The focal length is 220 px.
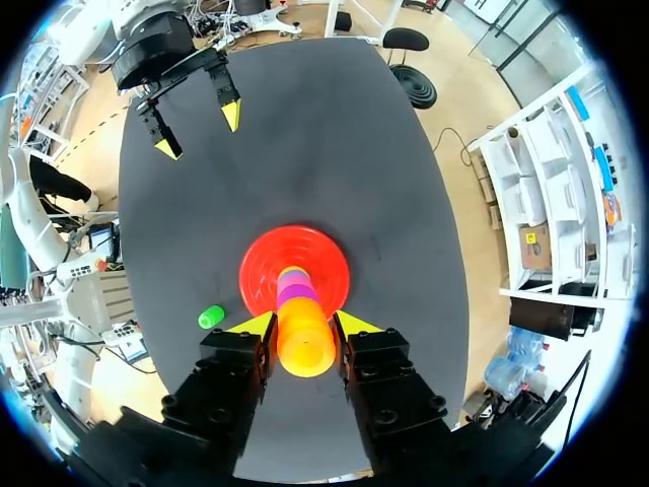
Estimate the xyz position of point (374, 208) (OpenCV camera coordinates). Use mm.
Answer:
(103, -47, 345)

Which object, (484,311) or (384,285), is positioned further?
(484,311)

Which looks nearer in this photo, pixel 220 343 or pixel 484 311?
pixel 220 343

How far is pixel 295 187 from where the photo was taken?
0.342m

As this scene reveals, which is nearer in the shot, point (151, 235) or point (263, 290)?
point (263, 290)

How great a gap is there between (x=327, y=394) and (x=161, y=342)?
1.101ft

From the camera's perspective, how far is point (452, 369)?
1.064 ft

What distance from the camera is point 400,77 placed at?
788mm

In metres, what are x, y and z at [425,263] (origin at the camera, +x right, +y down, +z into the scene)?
(0.200, 0.047, 0.341)

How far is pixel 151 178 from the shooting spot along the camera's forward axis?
33.2 cm

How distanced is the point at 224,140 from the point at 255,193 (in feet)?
0.410

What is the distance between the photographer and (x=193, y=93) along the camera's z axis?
34.6 cm

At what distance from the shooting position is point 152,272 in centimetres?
32.1

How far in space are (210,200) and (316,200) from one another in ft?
0.596

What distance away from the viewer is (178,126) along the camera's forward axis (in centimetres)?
34.0

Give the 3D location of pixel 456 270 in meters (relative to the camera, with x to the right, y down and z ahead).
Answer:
(0.278, 0.064, 0.342)

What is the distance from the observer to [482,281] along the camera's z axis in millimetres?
1081

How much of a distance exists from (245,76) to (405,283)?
52.3 centimetres

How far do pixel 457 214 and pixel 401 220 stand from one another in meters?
1.073

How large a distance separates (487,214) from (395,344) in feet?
5.124

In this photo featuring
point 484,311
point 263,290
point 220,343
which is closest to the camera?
point 220,343

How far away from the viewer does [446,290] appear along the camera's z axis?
1.111 feet

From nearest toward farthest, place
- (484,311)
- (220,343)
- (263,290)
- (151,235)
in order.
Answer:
1. (220,343)
2. (263,290)
3. (151,235)
4. (484,311)
